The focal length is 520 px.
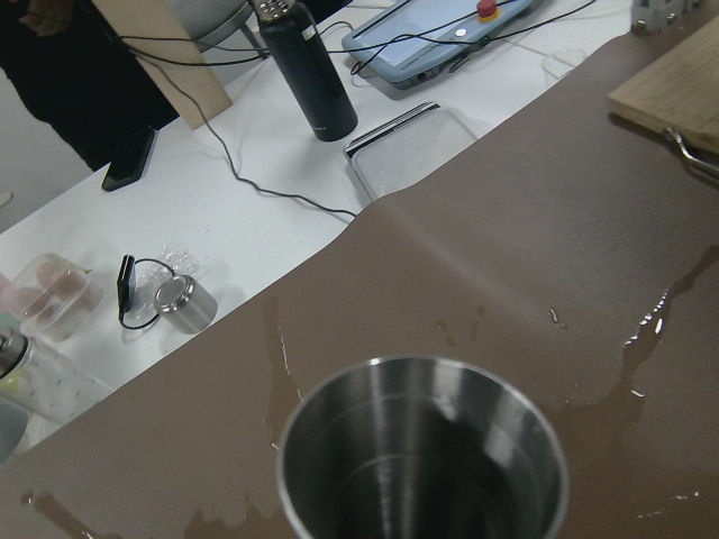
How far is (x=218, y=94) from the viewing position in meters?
0.953

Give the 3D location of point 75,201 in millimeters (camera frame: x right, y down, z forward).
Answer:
(-527, -132, 968)

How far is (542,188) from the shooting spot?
1.423 ft

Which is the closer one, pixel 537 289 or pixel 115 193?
pixel 537 289

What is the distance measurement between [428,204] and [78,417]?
0.366m

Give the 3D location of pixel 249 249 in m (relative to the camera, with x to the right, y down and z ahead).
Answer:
(-0.146, -0.030, 0.695)

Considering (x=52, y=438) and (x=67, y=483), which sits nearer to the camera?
(x=67, y=483)

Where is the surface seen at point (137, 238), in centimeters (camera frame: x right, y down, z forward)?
(-34.5, -5.3, 81.2)

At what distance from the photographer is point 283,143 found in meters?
0.831

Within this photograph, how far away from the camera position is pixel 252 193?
2.543 feet

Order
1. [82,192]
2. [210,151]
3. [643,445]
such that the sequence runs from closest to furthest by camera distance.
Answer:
1. [643,445]
2. [210,151]
3. [82,192]

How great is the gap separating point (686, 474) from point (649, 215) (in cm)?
18.7

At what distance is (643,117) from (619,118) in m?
0.026

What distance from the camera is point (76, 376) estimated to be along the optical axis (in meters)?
0.517

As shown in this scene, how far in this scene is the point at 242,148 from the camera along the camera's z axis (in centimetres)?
86.8

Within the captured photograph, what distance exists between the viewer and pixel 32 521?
0.414 meters

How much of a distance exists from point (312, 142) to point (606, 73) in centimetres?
43.7

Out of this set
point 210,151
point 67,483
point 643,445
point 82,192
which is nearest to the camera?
point 643,445

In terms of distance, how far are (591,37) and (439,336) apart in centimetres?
55.2

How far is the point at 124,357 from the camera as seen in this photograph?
649 millimetres

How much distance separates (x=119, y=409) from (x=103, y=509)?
0.279ft

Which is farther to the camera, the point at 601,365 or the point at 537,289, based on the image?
the point at 537,289

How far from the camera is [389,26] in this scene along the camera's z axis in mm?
876
